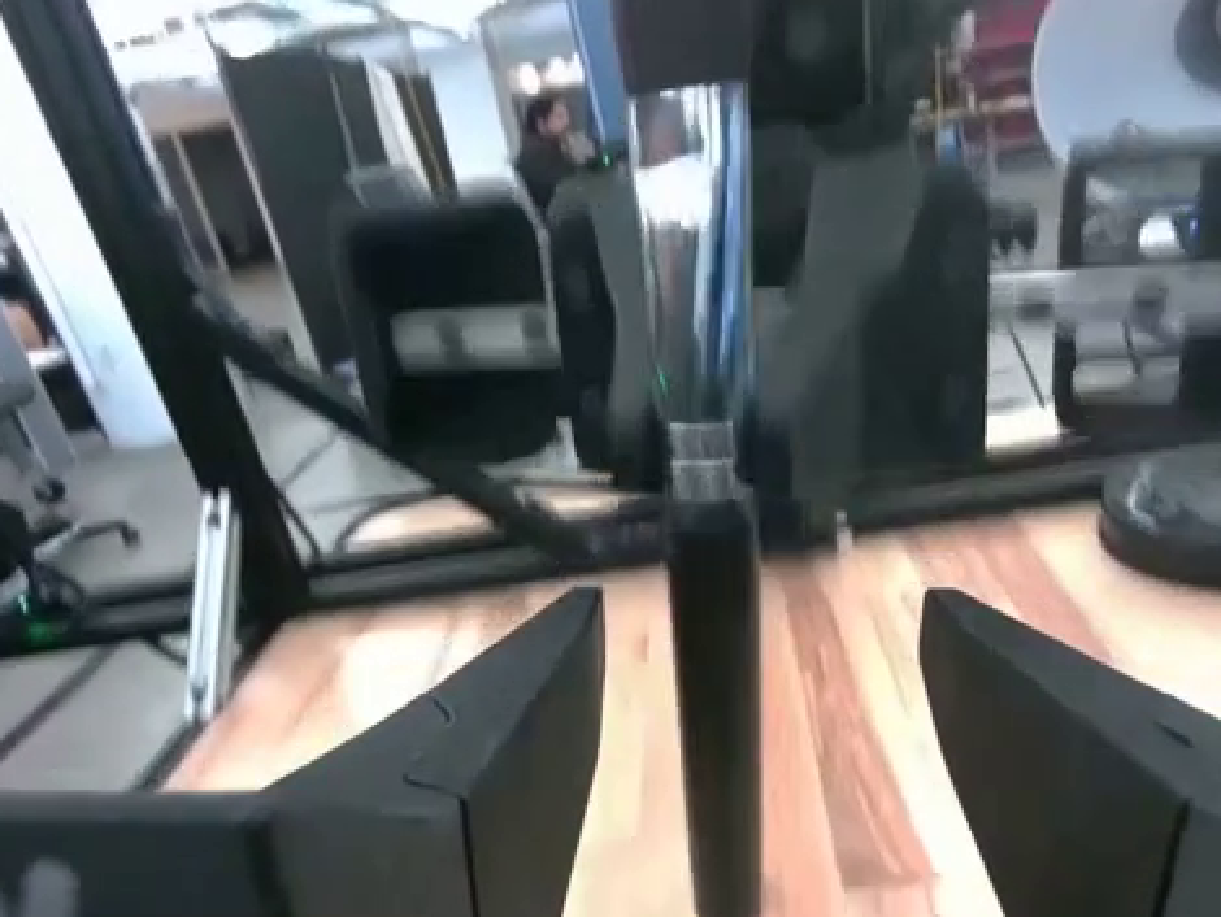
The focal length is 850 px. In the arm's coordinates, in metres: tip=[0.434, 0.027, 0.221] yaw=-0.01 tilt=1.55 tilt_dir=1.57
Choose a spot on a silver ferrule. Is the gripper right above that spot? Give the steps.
Silver ferrule: at (713, 159)
Going straight down, the gripper lands at: (764, 614)
Offset right in the image ≈ 0.000 m
Offset up in the image ≈ -0.001 m
Image right, in the arm's axes = (cos(yaw), sin(yaw)) = (cos(-0.01), sin(-0.01)) = (1.000, -0.010)
Image up, in the arm's axes = (-sin(yaw), cos(yaw)) = (0.010, 1.000)
Move = offset right * image right + offset up * image up = 0.000 * (1.000, -0.010) + (-0.001) * (0.010, 1.000) = (0.000, -0.001) m
Goal = tip + move = (0.434, 0.027) + (0.000, -0.001) = (0.434, 0.026) m
Distance to move = sqrt(0.000^2 + (-0.001)^2) = 0.001 m
Lined up (within 0.02 m)? 0.001 < 0.02, so yes
